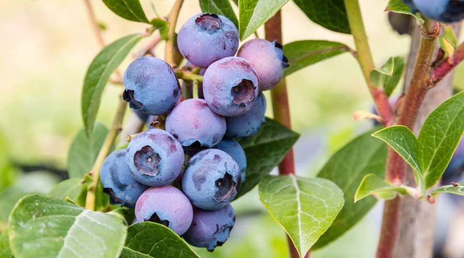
the blueberry cluster at x=193, y=131 vs the green leaf at x=350, y=179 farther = the green leaf
the blueberry at x=207, y=39 z-depth = 19.7cm
the blueberry at x=207, y=39 measured width = 1.5cm
breadth of the green leaf at x=350, y=179 = 2.1cm
distance from the blueberry cluster at x=193, y=131 to the green leaf at x=350, y=179 = 9.2cm
